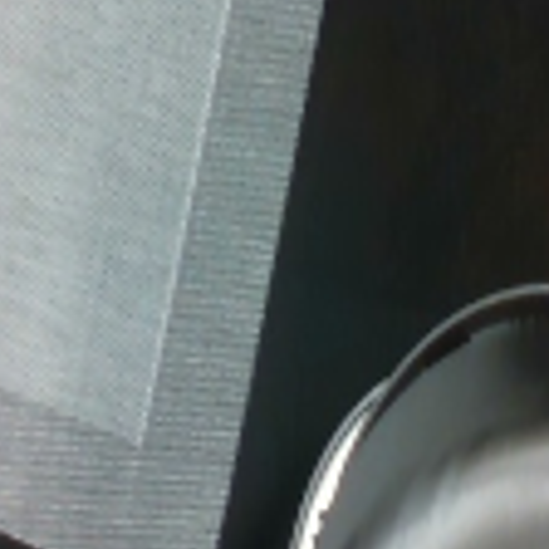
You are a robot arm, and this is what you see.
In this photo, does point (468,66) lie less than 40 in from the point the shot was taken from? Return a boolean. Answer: True
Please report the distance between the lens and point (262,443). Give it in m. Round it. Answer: The camera is 0.53 m from point (262,443).
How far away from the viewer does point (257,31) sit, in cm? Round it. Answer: 55 cm.
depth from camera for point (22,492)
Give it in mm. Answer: It's about 538 mm away.
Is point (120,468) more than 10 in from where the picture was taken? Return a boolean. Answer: True
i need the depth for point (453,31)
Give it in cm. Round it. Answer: It's roughly 54 cm from the lens.
